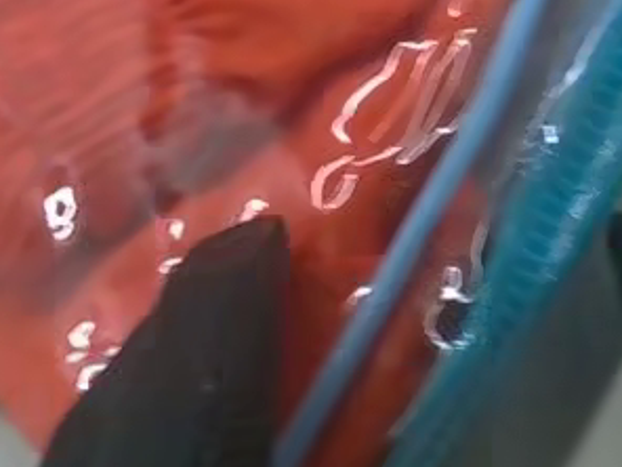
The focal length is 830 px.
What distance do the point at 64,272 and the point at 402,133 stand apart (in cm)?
5.5

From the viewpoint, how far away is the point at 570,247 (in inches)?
3.88

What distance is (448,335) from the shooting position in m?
0.095

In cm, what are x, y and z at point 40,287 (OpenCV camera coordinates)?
(-4.0, 0.8, 12.5)

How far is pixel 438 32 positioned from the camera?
0.105 meters

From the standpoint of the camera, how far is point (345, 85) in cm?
11.0

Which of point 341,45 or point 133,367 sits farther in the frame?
point 341,45

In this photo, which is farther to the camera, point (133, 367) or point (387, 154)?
point (387, 154)

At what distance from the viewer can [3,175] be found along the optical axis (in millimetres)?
128

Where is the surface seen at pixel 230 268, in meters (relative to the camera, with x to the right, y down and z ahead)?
(-0.008, 0.003, 0.081)

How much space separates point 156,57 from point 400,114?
0.040 m

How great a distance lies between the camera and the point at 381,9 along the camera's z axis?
0.356 feet

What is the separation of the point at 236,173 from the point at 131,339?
0.136 ft

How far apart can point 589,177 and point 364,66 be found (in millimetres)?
33

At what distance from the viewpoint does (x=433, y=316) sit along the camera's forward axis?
0.095m

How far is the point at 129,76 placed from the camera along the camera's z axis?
0.122 metres

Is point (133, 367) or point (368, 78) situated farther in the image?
point (368, 78)

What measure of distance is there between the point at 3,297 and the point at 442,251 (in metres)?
0.070

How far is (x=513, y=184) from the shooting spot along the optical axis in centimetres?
9.8

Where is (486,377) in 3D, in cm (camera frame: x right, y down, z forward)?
(2.0, 1.7, 9.6)
